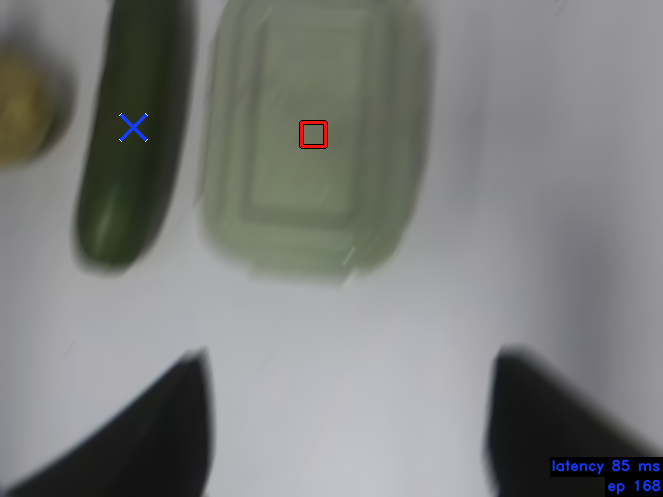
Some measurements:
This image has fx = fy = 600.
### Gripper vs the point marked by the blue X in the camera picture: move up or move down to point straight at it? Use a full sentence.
For the fingers to point right at the point marked by the blue X, the wrist-cam view says move up.

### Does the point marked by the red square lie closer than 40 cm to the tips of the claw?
yes

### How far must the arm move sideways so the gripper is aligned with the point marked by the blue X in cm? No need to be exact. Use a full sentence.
Centering the tool tip on the point marked by the blue X calls for a sideways translation of 11 cm left.

